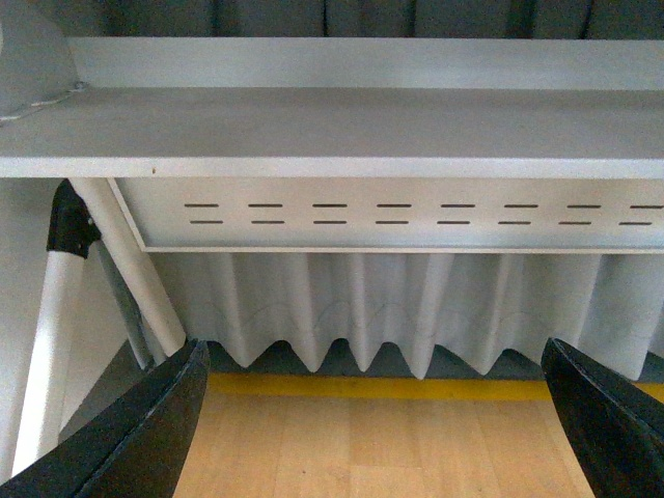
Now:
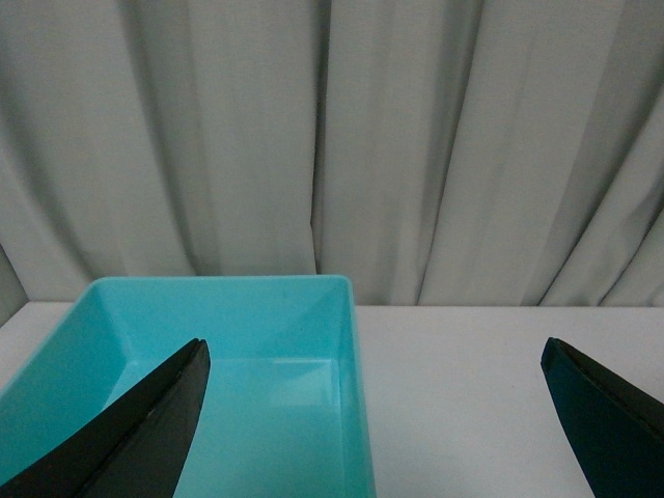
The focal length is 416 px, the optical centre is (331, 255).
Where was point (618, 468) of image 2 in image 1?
on the gripper
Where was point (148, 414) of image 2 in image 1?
on the gripper
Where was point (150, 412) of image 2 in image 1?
on the gripper
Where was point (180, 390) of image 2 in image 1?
on the gripper
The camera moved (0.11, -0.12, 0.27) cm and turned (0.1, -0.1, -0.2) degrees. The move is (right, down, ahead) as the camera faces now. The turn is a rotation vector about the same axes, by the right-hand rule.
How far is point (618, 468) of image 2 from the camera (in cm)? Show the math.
In image 1: it moves with the camera, so can't triangulate
Depth by eye ≈ 7.8 cm
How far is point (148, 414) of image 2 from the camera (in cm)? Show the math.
In image 1: it moves with the camera, so can't triangulate
Depth by eye ≈ 7.3 cm
